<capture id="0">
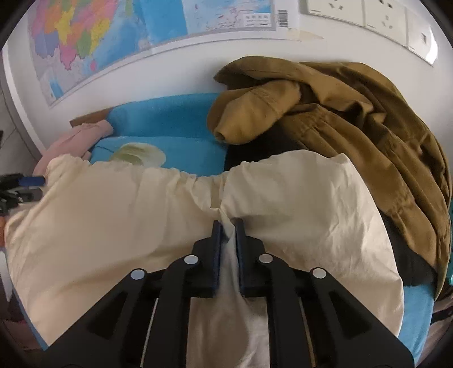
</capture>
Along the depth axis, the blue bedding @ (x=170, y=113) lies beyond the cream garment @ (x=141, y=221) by 15 centimetres.
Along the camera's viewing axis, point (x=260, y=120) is 13 centimetres out.
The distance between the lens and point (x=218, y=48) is 18 centimetres.
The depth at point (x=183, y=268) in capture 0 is 7 centimetres.
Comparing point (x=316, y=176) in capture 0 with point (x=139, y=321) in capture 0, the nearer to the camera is point (x=139, y=321) in capture 0.
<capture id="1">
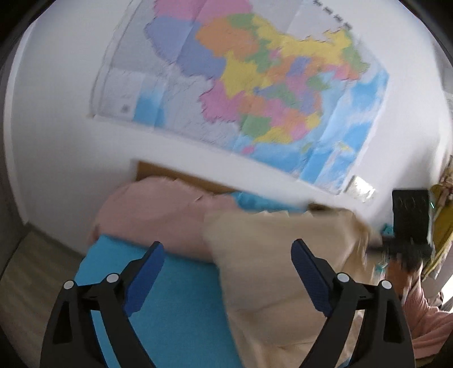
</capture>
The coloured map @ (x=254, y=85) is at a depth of 37 centimetres.
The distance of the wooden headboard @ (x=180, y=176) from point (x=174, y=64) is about 32 centimetres.
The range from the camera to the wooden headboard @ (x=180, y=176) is 50 centimetres.
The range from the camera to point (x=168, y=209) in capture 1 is 37 centimetres.
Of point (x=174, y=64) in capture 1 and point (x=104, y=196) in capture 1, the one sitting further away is point (x=104, y=196) in capture 1.
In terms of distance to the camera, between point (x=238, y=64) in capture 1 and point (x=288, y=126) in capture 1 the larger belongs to point (x=288, y=126) in capture 1.
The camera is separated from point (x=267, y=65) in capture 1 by 34 centimetres.
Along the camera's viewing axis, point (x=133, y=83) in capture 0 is 25 centimetres out.
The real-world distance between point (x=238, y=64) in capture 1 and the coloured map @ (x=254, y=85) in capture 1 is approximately 7 centimetres.
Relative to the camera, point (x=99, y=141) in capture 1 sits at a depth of 40 centimetres.
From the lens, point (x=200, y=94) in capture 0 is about 25 centimetres away.
